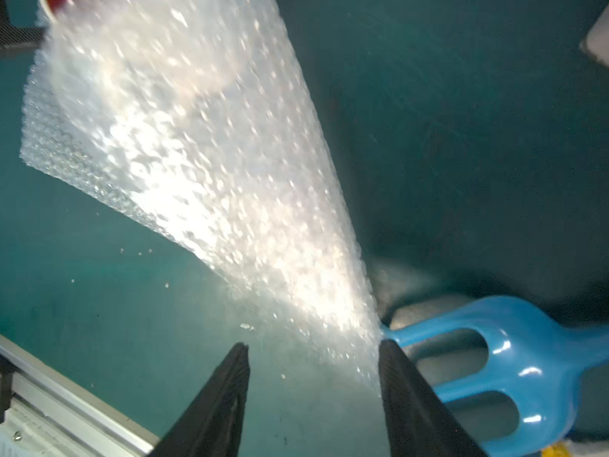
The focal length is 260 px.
- What is the separation between the fingertips and the blue garden fork?
- Around 11.8 cm
